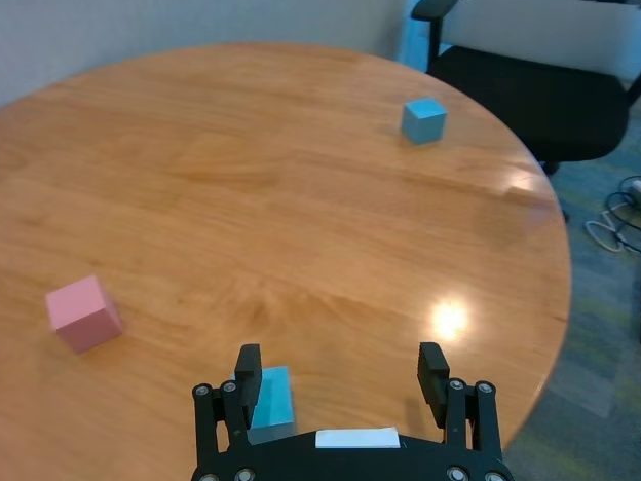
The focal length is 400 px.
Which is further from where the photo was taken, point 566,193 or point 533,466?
point 566,193

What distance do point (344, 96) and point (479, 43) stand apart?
995 millimetres

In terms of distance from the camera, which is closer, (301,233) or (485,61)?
(301,233)

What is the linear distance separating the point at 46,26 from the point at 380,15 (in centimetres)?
90.1

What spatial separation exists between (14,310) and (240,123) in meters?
0.26

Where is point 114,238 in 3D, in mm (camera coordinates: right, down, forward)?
(-164, -1, 316)

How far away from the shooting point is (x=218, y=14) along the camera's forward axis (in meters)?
0.66

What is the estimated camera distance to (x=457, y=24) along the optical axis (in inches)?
47.90

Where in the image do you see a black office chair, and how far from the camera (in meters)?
(545, 88), 1.129 meters

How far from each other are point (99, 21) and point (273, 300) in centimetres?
46.7

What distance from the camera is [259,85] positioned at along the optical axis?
48.2 centimetres

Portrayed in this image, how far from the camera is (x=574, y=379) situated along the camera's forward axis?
3.312ft

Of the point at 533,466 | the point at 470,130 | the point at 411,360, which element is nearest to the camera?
the point at 411,360

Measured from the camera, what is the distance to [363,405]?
228 mm

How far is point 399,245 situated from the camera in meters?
0.31

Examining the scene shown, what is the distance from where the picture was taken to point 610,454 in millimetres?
893

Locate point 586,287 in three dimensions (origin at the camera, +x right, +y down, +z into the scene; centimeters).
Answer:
(79.1, 14.0, 119.9)

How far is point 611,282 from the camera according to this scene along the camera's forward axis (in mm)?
1213
